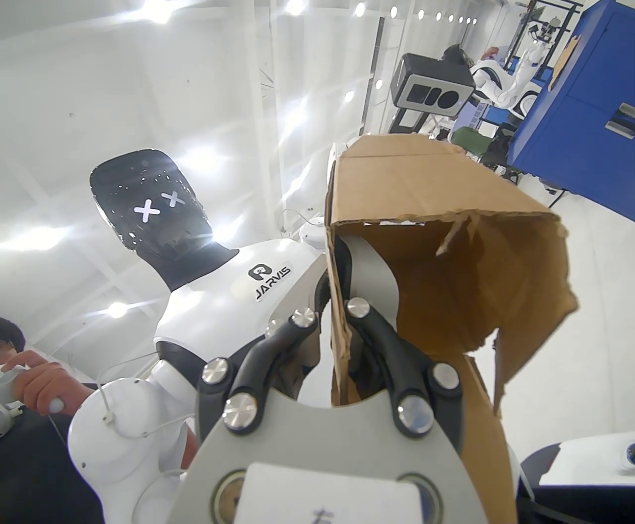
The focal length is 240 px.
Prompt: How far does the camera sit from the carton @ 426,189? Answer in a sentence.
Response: The carton @ 426,189 sits 0.099 m from the camera.

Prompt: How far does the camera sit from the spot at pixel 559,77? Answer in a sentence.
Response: The spot at pixel 559,77 sits 0.901 m from the camera.

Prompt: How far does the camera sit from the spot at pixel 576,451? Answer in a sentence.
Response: The spot at pixel 576,451 sits 0.543 m from the camera.

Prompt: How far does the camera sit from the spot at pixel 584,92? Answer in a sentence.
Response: The spot at pixel 584,92 sits 0.753 m from the camera.

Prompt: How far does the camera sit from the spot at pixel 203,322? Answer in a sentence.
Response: The spot at pixel 203,322 sits 0.325 m from the camera.

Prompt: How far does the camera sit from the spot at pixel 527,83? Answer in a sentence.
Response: The spot at pixel 527,83 sits 1.488 m from the camera.

